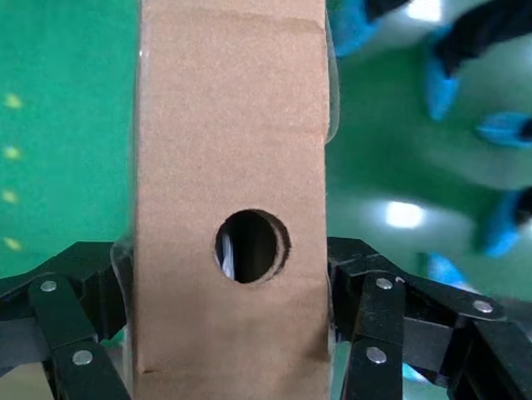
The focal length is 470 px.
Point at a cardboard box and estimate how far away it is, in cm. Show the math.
Pixel: (230, 336)
Endpoints: (136, 185), (324, 185)
Apparent span = 324 − 136 = 188 px
Actual span ≈ 4.9 cm
Depth = focal length × actual span / apparent span = 470 × 4.9 / 188 = 12.2 cm
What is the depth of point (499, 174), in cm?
101.7
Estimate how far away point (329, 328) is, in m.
0.12
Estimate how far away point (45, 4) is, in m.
0.53
